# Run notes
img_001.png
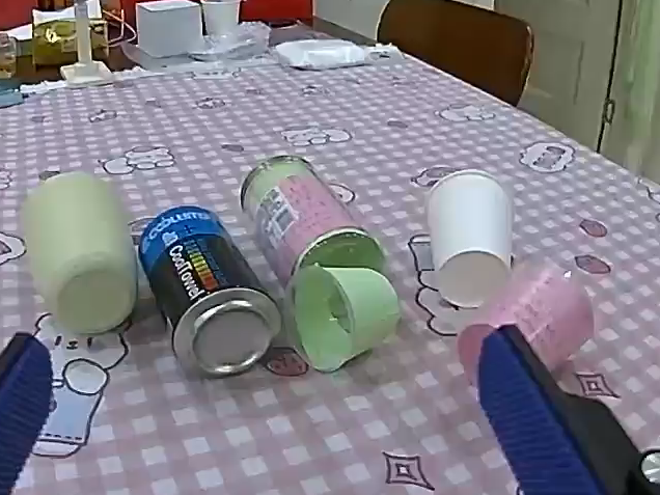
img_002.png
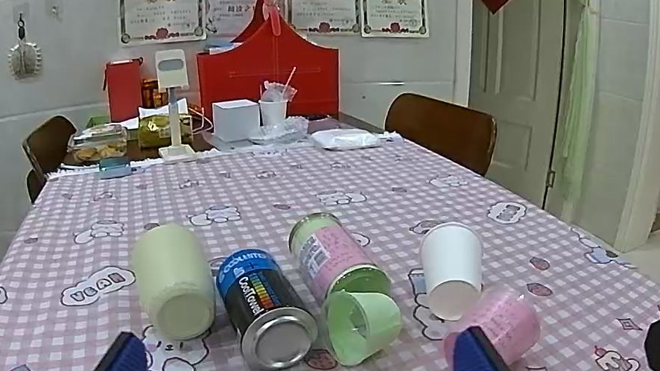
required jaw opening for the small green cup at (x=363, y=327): 6.6 cm.
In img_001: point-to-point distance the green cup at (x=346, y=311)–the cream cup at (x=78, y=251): 16.6 cm.
